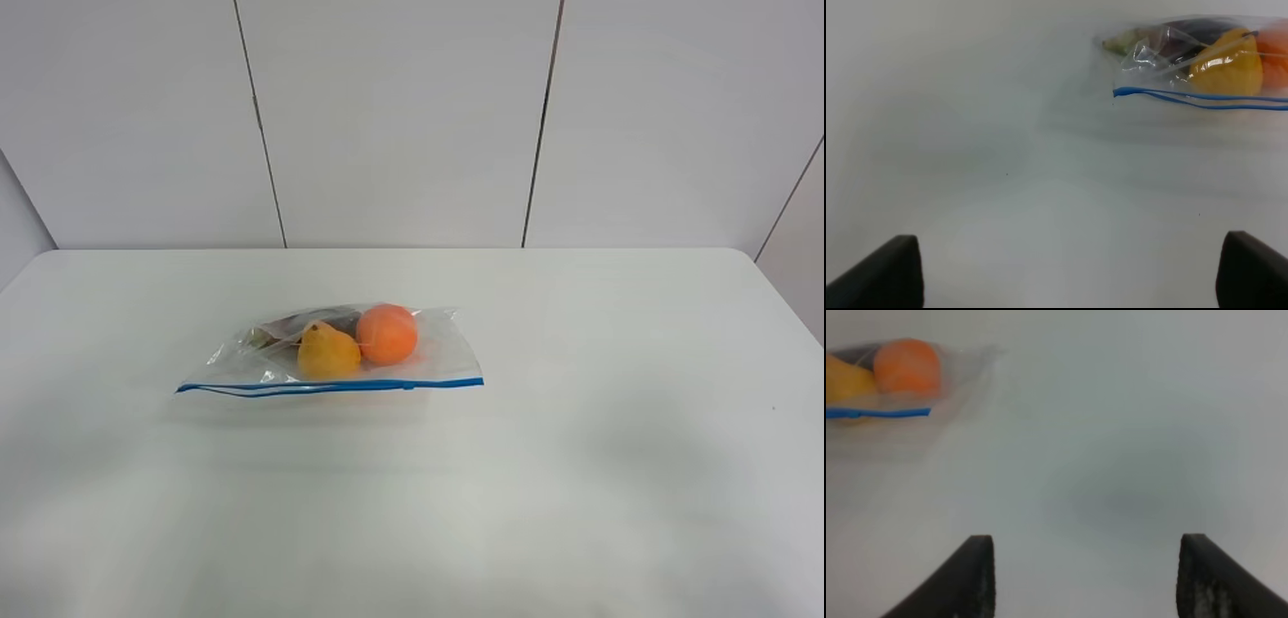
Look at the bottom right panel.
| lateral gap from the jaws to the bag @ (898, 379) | Left by 18.8 cm |
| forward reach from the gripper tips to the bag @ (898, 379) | 39.4 cm |
